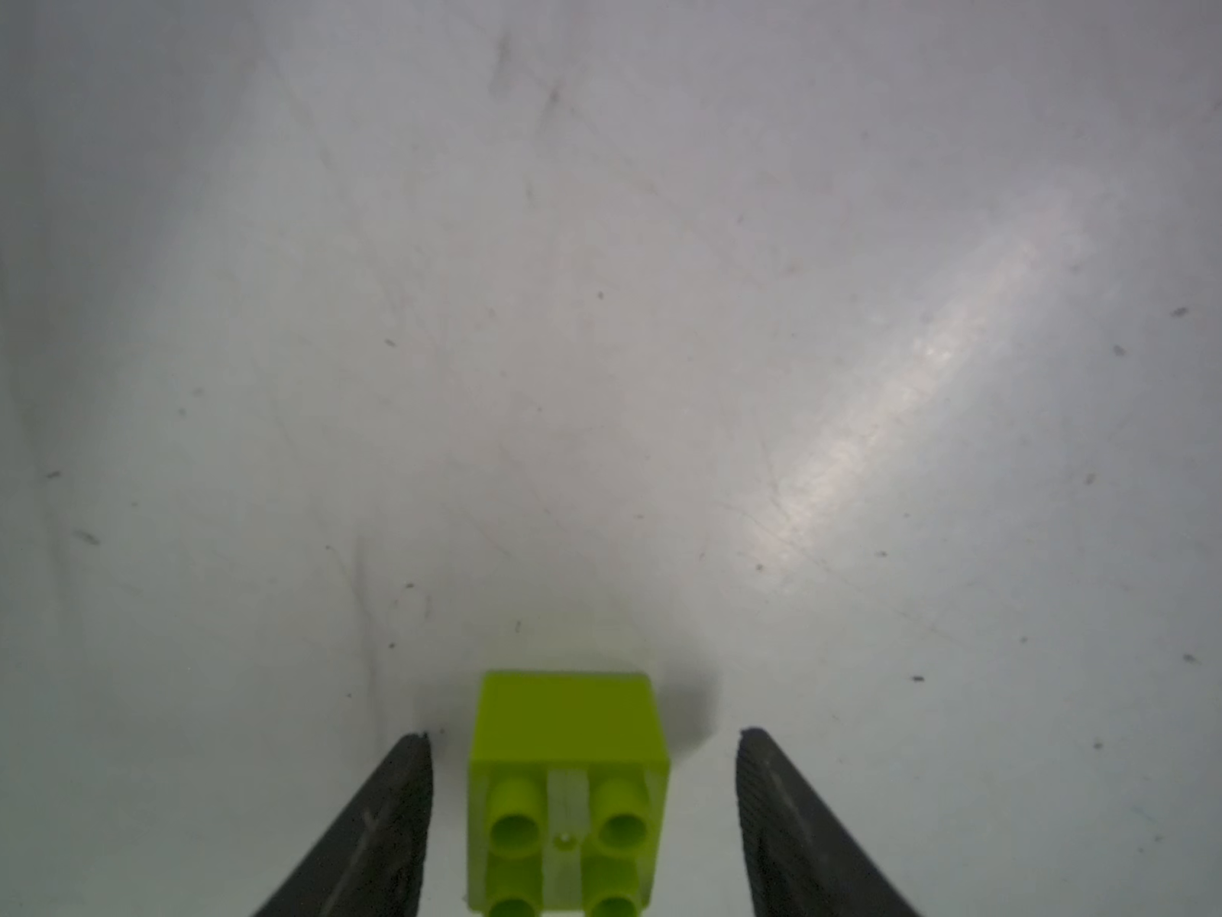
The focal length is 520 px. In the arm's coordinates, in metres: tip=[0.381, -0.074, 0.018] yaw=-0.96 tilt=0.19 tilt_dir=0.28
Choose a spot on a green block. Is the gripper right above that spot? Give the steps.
Green block: at (570, 756)
Where the gripper would land: (573, 752)
Offset right in the image ≈ -0.002 m
Offset up in the image ≈ 0.017 m
Image right, in the arm's axes = (cos(yaw), sin(yaw)) = (cos(-0.96), sin(-0.96)) = (0.574, -0.819)
Image up, in the arm's axes = (-sin(yaw), cos(yaw)) = (0.819, 0.574)
Move = offset right × image right + offset up × image up = -0.002 × (0.574, -0.819) + 0.017 × (0.819, 0.574) = (0.013, 0.011) m
New position = tip + move = (0.381, -0.074) + (0.013, 0.011) = (0.394, -0.063) m
Distance to move = √(0.013² + 0.011²) = 0.017 m
Lined up (within 0.02 m)? 0.017 < 0.02, so yes
